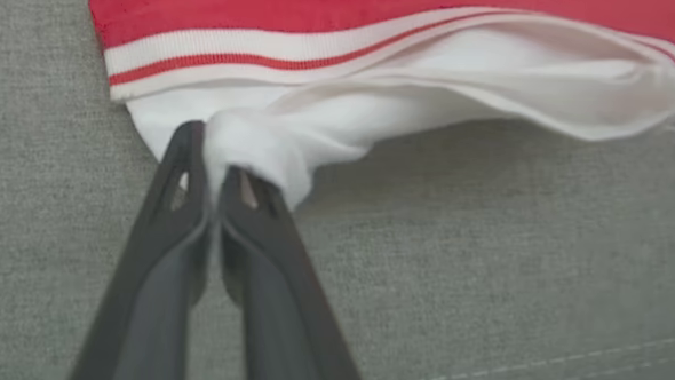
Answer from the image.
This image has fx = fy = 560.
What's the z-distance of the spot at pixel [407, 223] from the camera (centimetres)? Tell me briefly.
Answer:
The spot at pixel [407, 223] sits about 18.1 centimeters away.
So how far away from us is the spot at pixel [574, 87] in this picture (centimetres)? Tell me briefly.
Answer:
It's roughly 15.9 centimeters from the lens.
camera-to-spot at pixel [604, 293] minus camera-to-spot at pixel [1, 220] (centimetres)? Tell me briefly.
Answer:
The spot at pixel [604, 293] is farther by 5.8 centimeters.
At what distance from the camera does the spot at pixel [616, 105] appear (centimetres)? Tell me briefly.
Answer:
Roughly 16.3 centimeters from the viewpoint.
